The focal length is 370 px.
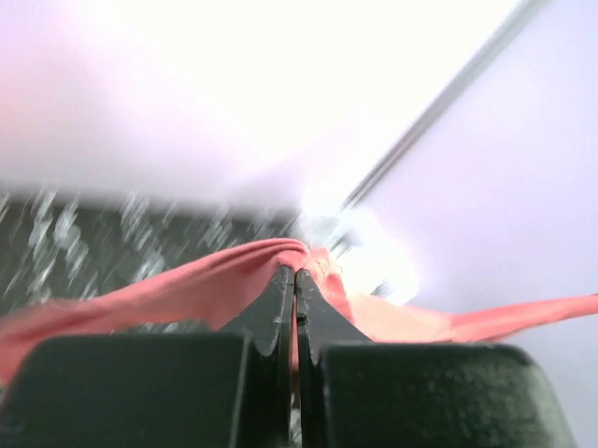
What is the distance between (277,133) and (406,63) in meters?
0.330

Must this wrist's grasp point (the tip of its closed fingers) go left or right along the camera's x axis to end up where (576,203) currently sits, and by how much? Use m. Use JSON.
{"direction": "right", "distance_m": 0.569}

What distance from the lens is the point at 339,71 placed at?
0.759 metres

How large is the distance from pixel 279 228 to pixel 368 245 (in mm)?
277

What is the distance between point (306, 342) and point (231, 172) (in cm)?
82.8

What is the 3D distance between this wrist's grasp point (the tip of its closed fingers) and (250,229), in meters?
0.836

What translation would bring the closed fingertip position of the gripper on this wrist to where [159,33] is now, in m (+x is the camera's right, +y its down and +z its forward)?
(-0.216, -0.319, 0.407)

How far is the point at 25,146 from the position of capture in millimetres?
612

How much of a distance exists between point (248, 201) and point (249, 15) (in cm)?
48.6

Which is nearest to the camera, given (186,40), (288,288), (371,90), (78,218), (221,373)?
(221,373)

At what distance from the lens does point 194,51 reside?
60.2cm

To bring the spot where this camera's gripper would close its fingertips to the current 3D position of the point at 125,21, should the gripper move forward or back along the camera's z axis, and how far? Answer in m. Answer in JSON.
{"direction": "forward", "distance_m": 0.376}

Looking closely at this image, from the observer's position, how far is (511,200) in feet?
2.728

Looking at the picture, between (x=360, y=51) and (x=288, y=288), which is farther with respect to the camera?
(x=360, y=51)

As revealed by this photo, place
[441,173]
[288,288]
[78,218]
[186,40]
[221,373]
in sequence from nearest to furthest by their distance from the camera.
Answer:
[221,373] → [288,288] → [186,40] → [78,218] → [441,173]

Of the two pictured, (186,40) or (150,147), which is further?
(150,147)

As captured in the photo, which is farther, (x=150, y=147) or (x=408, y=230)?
(x=408, y=230)

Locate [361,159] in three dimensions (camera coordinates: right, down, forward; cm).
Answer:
(17.3, -19.5, 104.0)

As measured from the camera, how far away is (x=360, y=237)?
1.130 m

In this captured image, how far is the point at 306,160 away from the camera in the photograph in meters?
0.948

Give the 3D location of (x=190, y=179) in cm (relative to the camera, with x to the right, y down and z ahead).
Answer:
(-25.3, -11.0, 83.5)

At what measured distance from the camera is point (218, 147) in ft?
2.595

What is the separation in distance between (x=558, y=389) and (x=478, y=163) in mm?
514

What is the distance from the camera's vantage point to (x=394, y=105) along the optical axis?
91.4 centimetres

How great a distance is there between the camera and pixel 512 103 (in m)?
0.837

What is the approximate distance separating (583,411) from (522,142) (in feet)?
1.826

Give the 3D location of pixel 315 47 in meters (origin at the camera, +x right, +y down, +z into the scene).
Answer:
(0.028, -0.343, 0.688)
